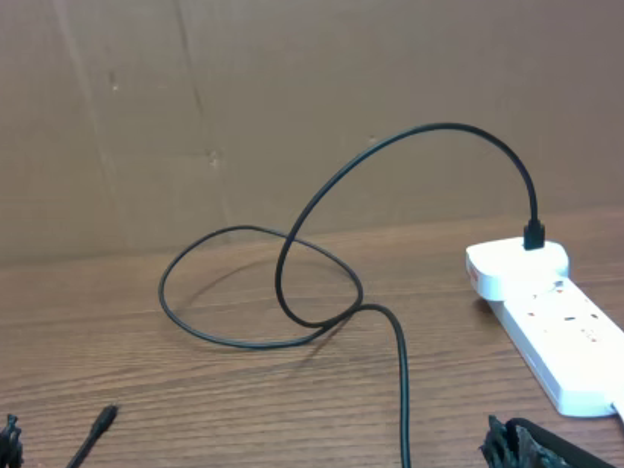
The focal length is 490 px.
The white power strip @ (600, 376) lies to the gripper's right.
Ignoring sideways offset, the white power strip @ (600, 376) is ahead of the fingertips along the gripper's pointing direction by seventeen centimetres.
